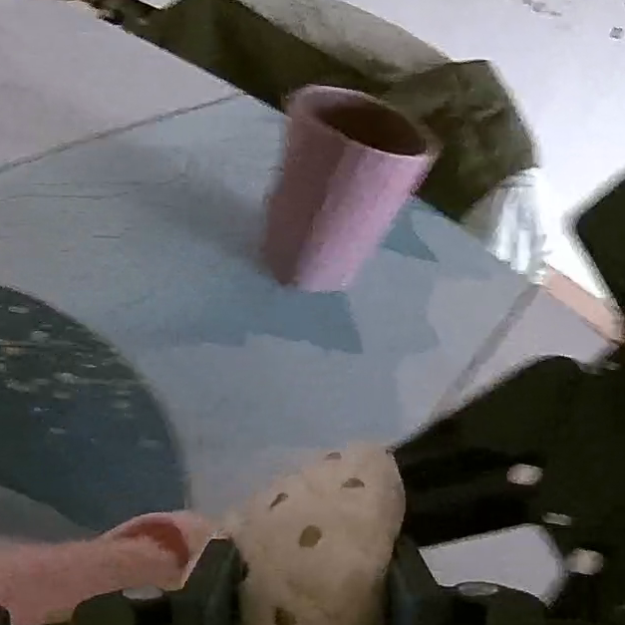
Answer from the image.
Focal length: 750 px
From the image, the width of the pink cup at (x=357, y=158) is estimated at 7.1 cm.
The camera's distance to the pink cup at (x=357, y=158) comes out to 36.5 cm.
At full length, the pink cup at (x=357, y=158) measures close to 11.7 cm.
